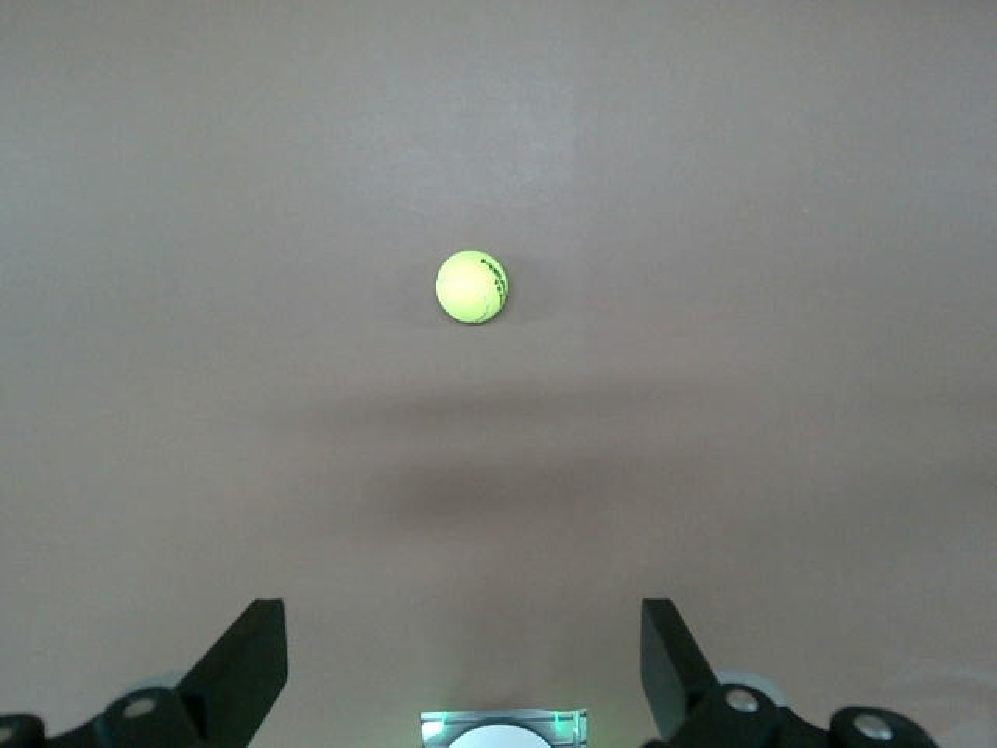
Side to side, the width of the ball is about 7cm.
